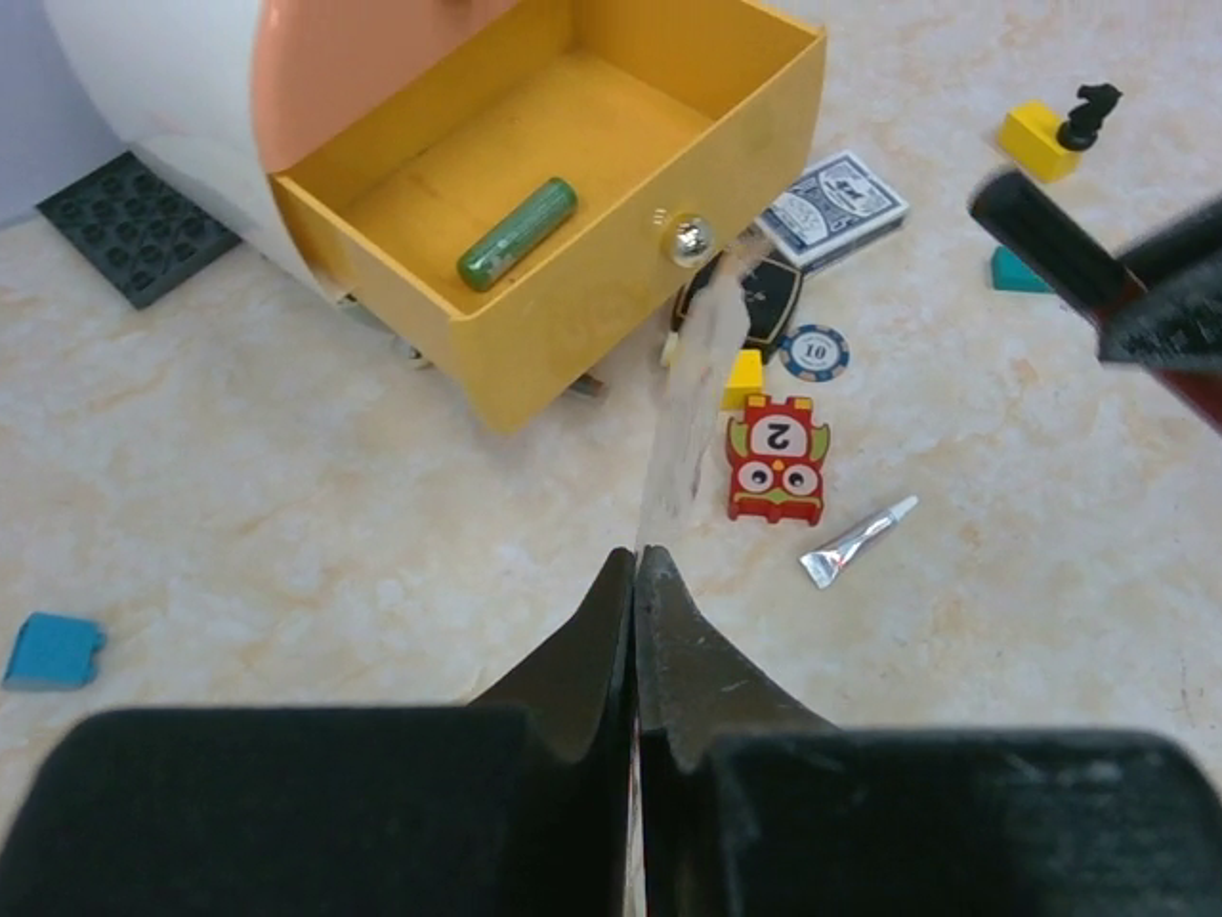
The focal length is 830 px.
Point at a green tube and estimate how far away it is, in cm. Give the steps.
Pixel: (548, 205)
Edge pixels: (464, 281), (570, 187)
Size in pixels = √((570 - 464)² + (281 - 187)²) = 142 px
Physical size ≈ 7.1 cm
Distance from the camera = focal length · physical size / size in pixels = 830 · 7.1 / 142 = 41.5 cm
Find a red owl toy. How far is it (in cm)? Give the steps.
Pixel: (778, 440)
Edge pixels: (773, 522), (779, 404)
Size in pixels = √((779 - 773)² + (522 - 404)²) = 118 px
Physical size ≈ 6.6 cm
Distance from the camera = focal length · physical size / size in pixels = 830 · 6.6 / 118 = 46.4 cm
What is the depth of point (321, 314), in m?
0.521
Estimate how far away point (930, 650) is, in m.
0.401
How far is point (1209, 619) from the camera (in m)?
0.402
